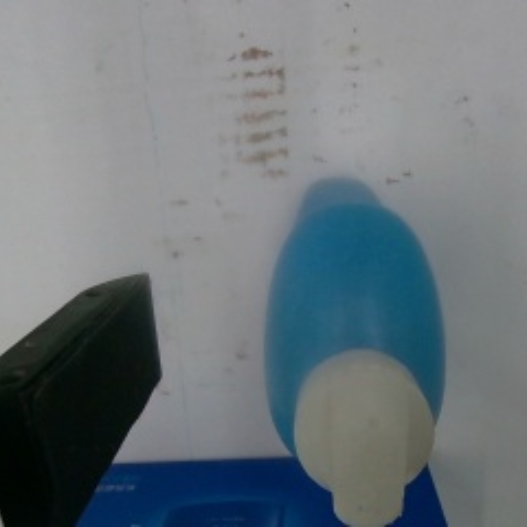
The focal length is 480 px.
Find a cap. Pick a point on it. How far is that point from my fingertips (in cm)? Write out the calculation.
Where the fingertips would meet: at (359, 296), depth: about 11.4 cm
Cap: at (361, 422), depth: about 10.1 cm
Ahead = object depth - fingertip depth = 10.1 - 11.4 = -1.3 cm
Right of the fingertips: about -0.1 cm
Down from the fingertips: about 2.6 cm
Straight-line distance = sqrt(ahead^2 + right^2 + down^2) = sqrt((-1.3)^2 + (-0.1)^2 + 2.6^2) = 2.9 cm
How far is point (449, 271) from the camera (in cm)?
28.5
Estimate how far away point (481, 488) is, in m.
0.319
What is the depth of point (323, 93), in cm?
26.2
